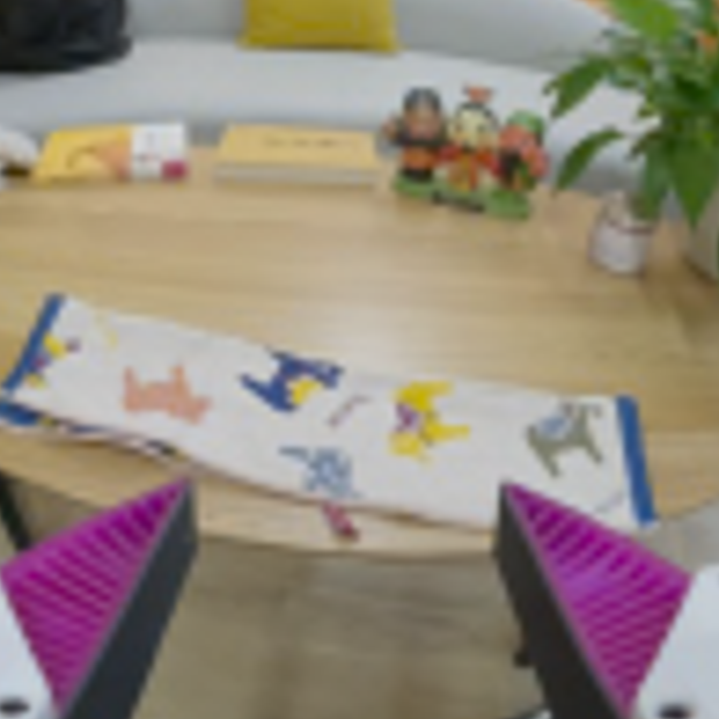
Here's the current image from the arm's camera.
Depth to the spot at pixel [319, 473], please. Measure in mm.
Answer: Close to 430 mm.
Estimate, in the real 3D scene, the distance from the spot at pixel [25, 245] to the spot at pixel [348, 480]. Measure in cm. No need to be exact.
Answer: roughly 43 cm
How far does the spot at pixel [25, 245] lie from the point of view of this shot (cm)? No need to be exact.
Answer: 61 cm, roughly.
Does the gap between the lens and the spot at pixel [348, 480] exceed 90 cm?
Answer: No
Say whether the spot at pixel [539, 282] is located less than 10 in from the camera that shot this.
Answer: No
